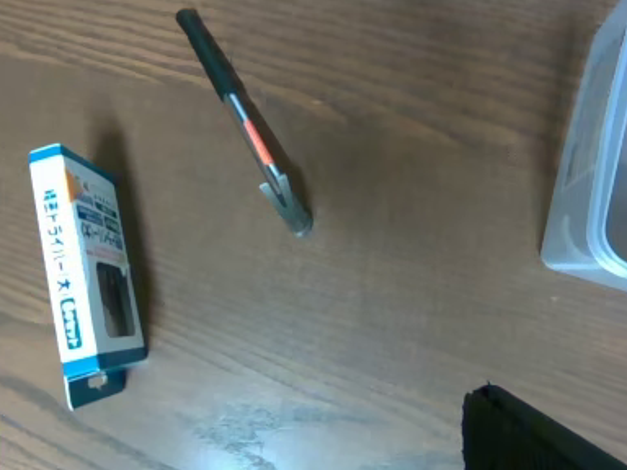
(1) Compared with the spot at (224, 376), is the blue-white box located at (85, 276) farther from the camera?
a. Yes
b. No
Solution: b. No
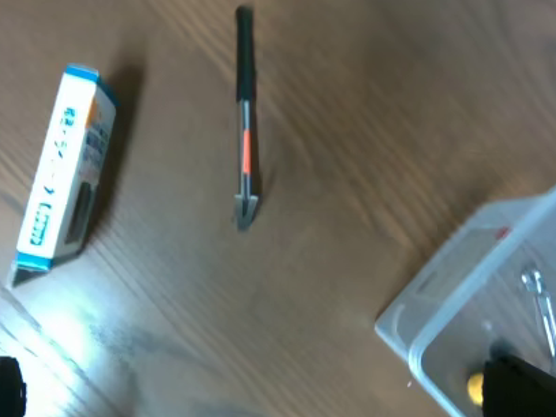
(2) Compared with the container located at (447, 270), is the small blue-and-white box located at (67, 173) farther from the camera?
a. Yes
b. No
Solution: b. No
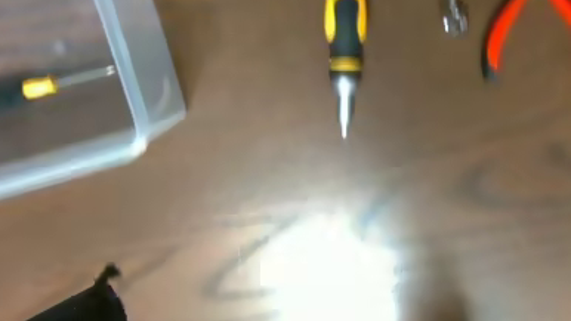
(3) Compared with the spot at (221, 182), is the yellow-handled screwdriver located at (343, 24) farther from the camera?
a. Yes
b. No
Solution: b. No
